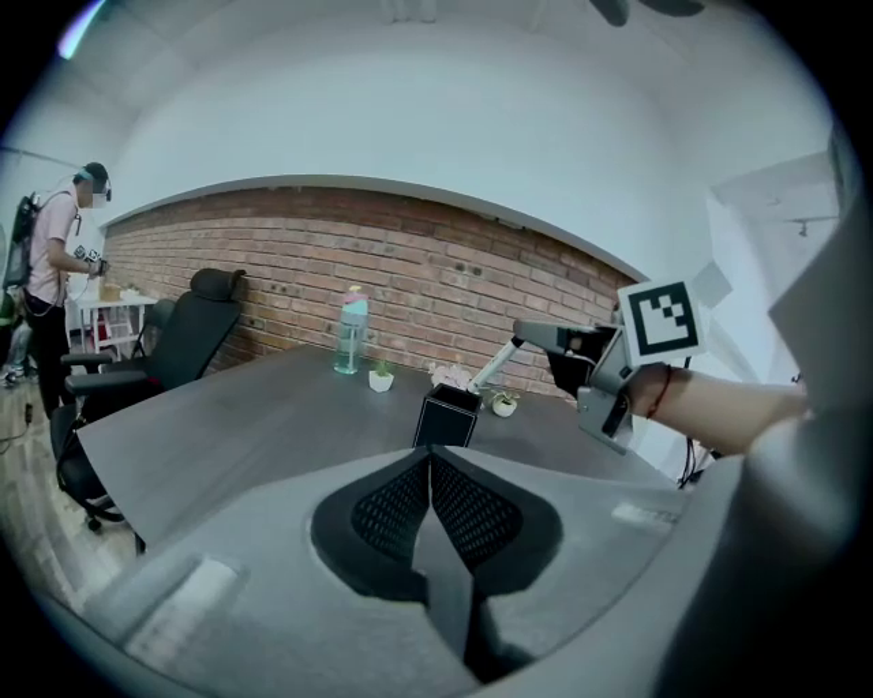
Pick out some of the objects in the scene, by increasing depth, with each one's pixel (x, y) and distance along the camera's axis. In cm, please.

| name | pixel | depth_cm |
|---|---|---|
| black pen holder | [448, 416] | 31.4 |
| small potted plant | [381, 378] | 56.5 |
| small potted plant | [504, 404] | 57.9 |
| light blue water bottle | [352, 326] | 60.3 |

